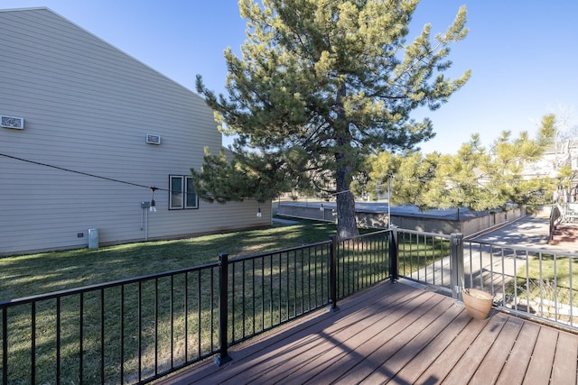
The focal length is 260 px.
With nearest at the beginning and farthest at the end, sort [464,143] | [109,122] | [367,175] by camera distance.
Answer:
[464,143]
[367,175]
[109,122]

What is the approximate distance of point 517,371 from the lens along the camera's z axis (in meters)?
2.06

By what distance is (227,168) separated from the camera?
680cm

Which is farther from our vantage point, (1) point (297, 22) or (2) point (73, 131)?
(2) point (73, 131)

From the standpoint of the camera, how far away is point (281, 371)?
2064 millimetres

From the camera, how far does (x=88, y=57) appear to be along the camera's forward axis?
738 cm

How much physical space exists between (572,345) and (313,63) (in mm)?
6482

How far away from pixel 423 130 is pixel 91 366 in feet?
25.8

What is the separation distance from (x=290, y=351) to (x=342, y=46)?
5869 millimetres

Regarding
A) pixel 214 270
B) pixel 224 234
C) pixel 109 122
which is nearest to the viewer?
pixel 214 270

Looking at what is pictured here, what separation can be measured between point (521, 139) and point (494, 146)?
0.32 metres

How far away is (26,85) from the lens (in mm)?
6535

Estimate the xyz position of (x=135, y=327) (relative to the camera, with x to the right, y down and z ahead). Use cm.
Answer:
(-182, 161, 304)

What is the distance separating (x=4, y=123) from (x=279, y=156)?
22.0 ft

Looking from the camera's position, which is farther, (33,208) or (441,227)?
(441,227)

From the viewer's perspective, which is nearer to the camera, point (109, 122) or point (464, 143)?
point (464, 143)

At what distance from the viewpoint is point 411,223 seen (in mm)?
9195

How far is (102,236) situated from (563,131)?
24.1m

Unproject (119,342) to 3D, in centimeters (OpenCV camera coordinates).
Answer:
(-184, 163, 278)

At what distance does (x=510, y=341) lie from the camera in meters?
2.47

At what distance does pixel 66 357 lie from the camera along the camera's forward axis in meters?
2.49

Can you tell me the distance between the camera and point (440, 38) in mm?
5859

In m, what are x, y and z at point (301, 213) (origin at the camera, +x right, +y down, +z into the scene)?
(0.68, 1.16, 14.37)
